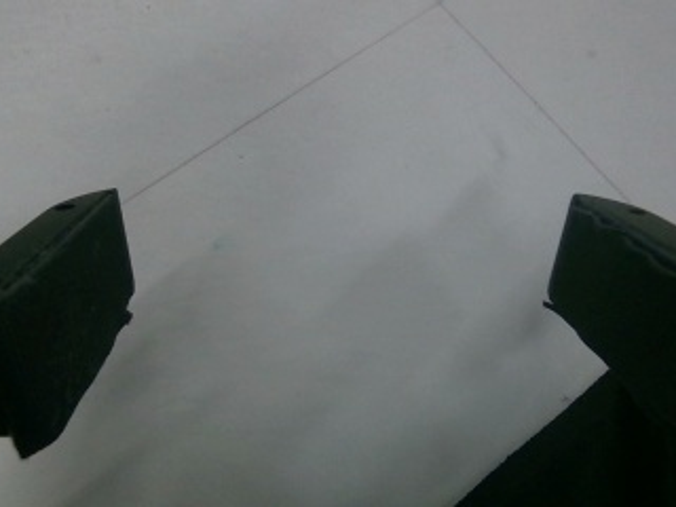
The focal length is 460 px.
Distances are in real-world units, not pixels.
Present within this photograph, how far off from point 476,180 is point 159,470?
0.109 meters

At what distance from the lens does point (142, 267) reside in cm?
11.6

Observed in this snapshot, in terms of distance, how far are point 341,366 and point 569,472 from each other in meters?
0.058

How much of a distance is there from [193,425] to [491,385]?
0.240 ft

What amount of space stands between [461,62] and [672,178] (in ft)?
0.222

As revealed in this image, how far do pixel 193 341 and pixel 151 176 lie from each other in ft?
0.152

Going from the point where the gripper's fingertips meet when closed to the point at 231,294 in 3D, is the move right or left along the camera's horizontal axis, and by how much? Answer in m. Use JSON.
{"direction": "left", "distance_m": 0.026}

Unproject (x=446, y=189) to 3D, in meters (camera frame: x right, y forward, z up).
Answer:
(0.030, 0.127, 0.018)

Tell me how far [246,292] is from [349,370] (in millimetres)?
33

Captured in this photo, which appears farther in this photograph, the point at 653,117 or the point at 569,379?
the point at 653,117

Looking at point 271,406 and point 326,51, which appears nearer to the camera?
point 271,406

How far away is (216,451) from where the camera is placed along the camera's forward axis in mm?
107

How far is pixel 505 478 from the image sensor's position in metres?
0.110

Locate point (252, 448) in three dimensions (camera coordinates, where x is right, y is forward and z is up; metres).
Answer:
(-0.020, 0.107, -0.046)

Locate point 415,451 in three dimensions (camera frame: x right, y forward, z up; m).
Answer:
(0.018, 0.110, -0.047)

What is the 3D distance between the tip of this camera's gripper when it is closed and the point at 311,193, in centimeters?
2.1

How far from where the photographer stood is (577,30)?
0.144 metres

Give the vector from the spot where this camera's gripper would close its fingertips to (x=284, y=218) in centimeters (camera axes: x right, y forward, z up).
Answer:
(-1.3, 1.4, 0.5)

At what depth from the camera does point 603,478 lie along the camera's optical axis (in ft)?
0.322

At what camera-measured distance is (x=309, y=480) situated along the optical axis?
107 millimetres

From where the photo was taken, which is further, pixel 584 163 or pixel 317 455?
pixel 584 163

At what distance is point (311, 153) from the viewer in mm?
127

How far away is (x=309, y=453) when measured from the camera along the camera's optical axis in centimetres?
10.8

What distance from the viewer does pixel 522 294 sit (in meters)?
0.121

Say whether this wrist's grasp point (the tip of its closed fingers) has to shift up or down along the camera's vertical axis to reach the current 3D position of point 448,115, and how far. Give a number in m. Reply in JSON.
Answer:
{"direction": "up", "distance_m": 0.035}
